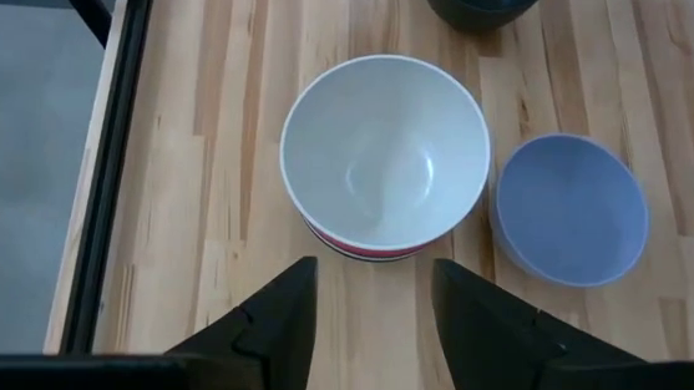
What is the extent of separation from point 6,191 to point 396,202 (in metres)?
1.51

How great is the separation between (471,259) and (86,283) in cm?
39.8

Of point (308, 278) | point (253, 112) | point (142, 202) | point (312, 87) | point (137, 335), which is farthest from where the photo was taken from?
point (253, 112)

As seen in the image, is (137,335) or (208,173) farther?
(208,173)

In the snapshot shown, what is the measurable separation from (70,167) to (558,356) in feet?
5.29

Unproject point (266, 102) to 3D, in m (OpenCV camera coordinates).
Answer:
(-0.095, -0.108, 0.478)

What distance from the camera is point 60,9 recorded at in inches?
60.45

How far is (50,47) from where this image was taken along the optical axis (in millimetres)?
1481

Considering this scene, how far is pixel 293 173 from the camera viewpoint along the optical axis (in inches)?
11.74

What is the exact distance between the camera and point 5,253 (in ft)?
4.09

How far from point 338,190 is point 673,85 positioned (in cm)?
49.7

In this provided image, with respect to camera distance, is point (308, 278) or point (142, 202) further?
point (142, 202)

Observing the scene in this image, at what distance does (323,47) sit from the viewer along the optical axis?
1.658ft

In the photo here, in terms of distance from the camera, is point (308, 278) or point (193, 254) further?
point (193, 254)

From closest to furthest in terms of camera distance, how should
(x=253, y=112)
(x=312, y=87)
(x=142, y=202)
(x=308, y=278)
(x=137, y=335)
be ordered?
(x=308, y=278), (x=312, y=87), (x=137, y=335), (x=142, y=202), (x=253, y=112)

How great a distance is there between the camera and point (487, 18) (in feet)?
1.48

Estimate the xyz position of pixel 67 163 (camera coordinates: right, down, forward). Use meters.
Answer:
(-0.941, -0.105, 1.348)

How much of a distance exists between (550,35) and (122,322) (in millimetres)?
613

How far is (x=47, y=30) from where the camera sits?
1503 millimetres

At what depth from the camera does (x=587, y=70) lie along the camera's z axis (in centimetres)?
52.4

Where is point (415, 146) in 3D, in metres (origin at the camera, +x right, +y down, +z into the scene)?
(0.057, -0.040, 0.339)

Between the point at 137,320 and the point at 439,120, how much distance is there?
34.5 centimetres

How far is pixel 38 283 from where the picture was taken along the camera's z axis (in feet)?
4.02
